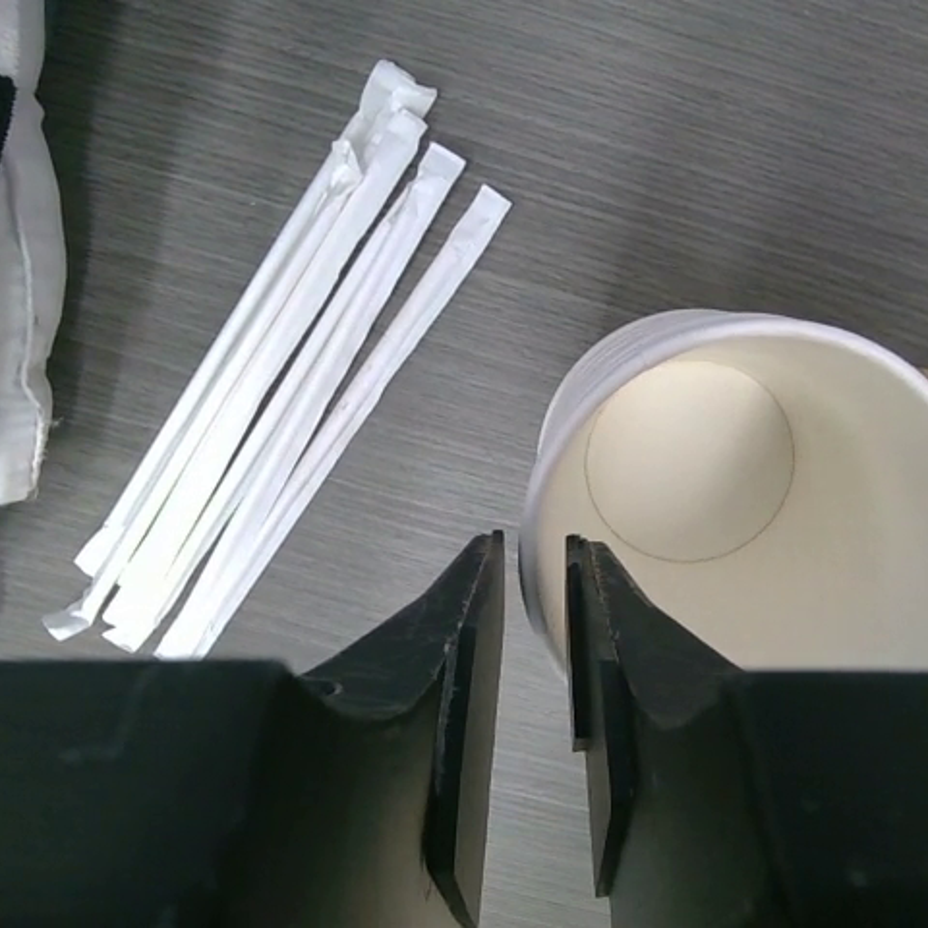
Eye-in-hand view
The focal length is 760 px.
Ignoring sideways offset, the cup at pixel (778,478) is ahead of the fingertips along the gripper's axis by 5 cm.
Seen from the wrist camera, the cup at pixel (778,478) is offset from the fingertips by 6 cm right.
